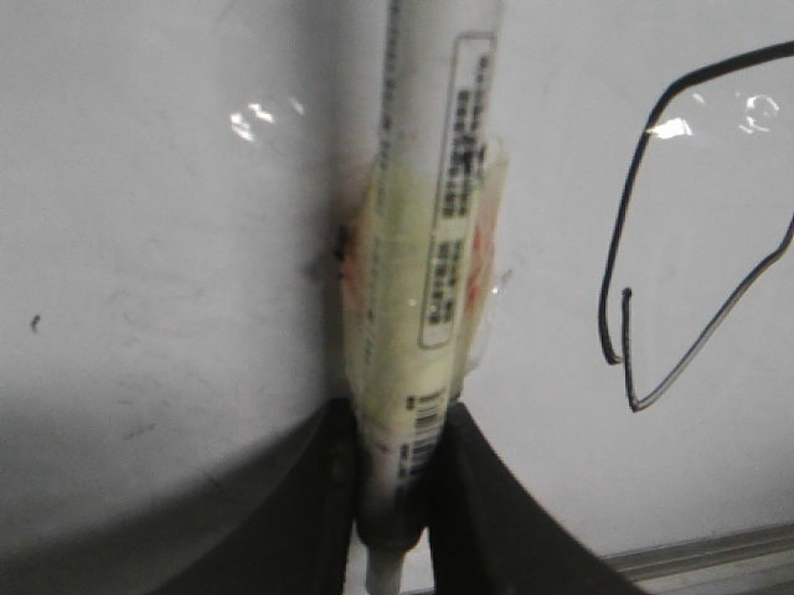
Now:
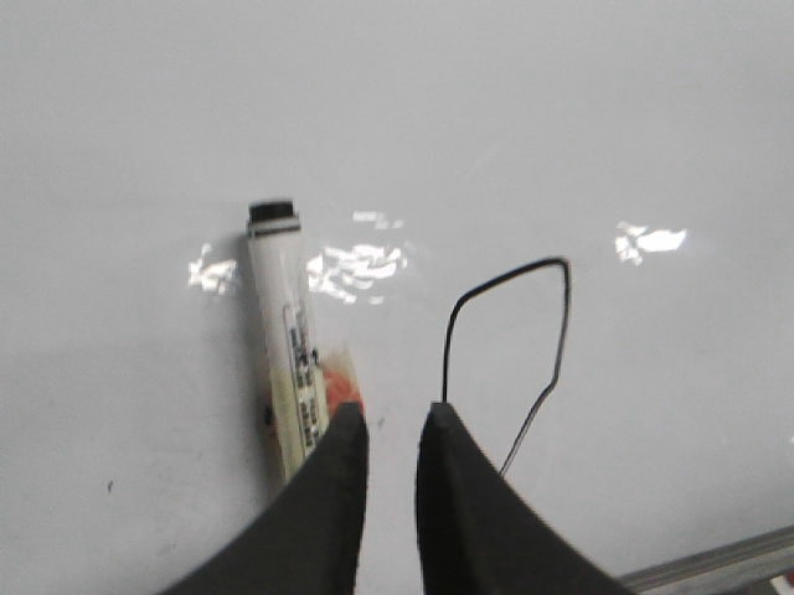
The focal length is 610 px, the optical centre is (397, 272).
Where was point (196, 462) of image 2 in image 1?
[192, 301]
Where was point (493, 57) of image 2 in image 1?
out of view
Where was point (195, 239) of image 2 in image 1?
out of view
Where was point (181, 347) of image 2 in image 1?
[169, 85]
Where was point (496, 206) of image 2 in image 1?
out of view
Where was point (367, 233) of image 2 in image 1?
out of view
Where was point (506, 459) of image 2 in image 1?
[684, 357]
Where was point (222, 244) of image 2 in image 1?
out of view
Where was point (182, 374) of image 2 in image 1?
[171, 139]
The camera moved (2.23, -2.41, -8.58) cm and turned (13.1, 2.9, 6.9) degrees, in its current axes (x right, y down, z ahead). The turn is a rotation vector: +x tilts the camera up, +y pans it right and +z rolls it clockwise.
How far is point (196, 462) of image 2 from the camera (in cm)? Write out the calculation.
Match in image 1: (192, 301)
Lens distortion: small
Without the rotation = (192, 301) rotated by (-13.1, -2.9, -6.9) degrees = (161, 475)
Disparity in x = 161 − 196 = -35 px
Pixels from centre = 161 − 397 = -236 px
Depth = (focal length × move right − pixels from centre × move ahead) ÷ disparity = (610 × 2.23 − (-236) × (-8.58)) ÷ (-35) = (1360.3 − 2024.88) ÷ (-35) = -664.58 ÷ (-35) = 19.0 cm
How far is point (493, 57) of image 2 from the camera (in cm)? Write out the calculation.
Match in image 1: out of view, so can't triangulate
Depth ≈ 21.3 cm
